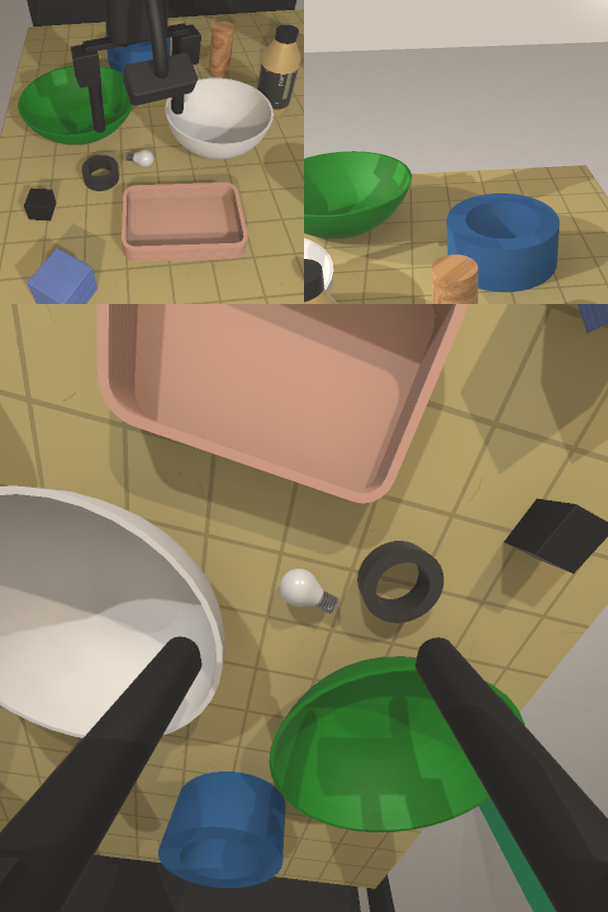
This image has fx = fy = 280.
### How far back from the lens is the tray near x=280, y=383 in cm?
13.9 cm

### So how far away from us is the bowl near x=58, y=602 in this picture in cm?
18.2 cm

### What distance is there between pixel x=36, y=564 and the bowl near x=58, y=602 in cm?
2.8 cm

### How much farther than pixel x=423, y=306 is the block near x=558, y=533 from the camera in cm?
2.1 cm

### Judging from the image, how far is the block near x=558, y=533 from the bulb near x=306, y=590 in cm?
13.5 cm

### Does the bulb near x=306, y=590 fall at a range of less than 10 cm from the camera? Write 1 for yes and 0 for no.
0

### depth from camera for pixel x=36, y=564
I need it in cm.
16.4 cm

